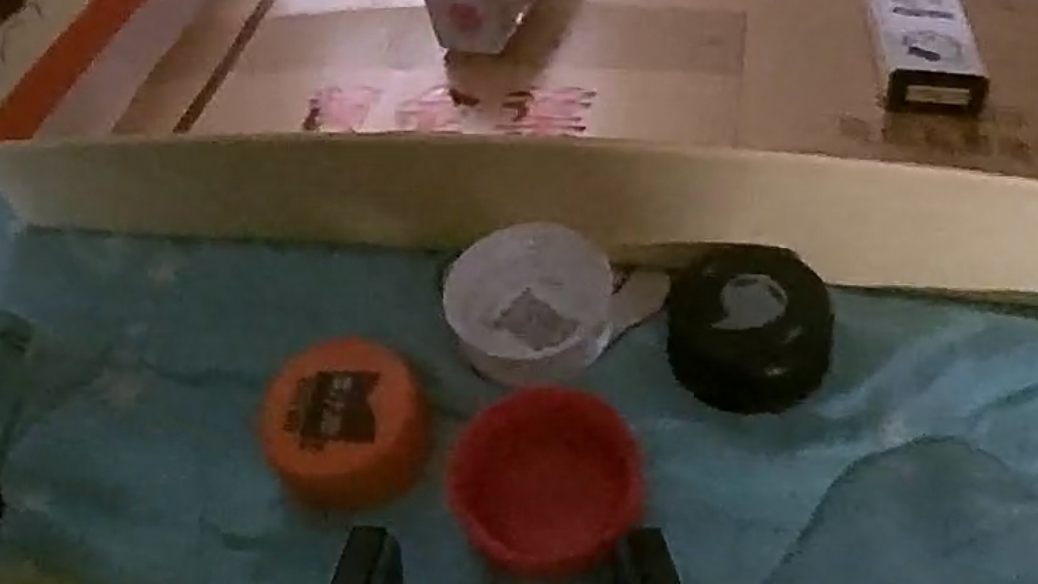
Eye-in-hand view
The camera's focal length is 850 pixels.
1. To tow the white box near x=916, y=8 further from the centre of the photo, which side of it should the rope be tied to, right or left?
Right.
2. With only leftward moves allowed in the camera's view, which of the black cap near x=752, y=327 or the red cap near x=547, y=475 should be moved to close the gap between them?
The black cap.
3. Sweeping a vertical line from the image's left edge toward its right, would it reach the black cap near x=752, y=327 before the white cap near x=529, y=300?
No.
